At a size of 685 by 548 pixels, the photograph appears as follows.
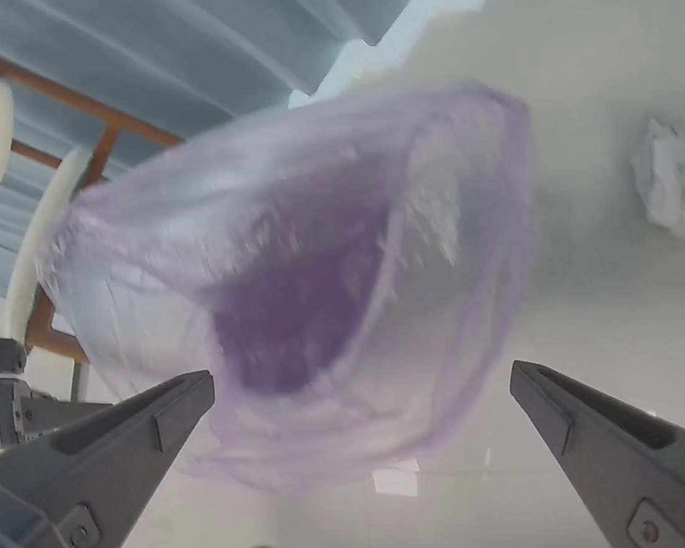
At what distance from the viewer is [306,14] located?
0.549 metres

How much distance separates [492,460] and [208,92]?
840 millimetres

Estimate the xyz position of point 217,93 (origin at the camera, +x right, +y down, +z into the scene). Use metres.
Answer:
(-0.299, -0.406, 0.652)

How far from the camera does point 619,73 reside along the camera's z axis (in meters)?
0.253

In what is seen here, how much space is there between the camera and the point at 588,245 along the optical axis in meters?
0.280

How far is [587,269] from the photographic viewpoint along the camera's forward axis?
27.8 cm

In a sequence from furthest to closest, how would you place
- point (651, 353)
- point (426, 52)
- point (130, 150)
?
1. point (130, 150)
2. point (426, 52)
3. point (651, 353)

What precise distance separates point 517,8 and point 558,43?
119 millimetres

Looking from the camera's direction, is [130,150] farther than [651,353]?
Yes

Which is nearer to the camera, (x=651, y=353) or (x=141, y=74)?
(x=651, y=353)

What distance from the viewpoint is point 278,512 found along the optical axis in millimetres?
524

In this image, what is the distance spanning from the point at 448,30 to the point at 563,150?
13.15 inches

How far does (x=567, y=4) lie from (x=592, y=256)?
37.8cm

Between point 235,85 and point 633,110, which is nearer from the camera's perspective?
point 633,110

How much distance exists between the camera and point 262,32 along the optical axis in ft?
1.747

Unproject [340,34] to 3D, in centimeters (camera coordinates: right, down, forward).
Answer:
(-1.2, -53.8, 60.6)

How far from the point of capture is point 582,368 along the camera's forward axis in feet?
0.864

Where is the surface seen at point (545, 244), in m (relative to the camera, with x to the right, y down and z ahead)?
(0.223, -0.027, 0.315)

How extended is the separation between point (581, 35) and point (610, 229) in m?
0.275

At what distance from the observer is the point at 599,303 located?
10.36 inches

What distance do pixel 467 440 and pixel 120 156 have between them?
1046 mm

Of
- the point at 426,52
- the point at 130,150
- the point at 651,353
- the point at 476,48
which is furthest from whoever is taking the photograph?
the point at 130,150

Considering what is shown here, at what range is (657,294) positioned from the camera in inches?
8.69
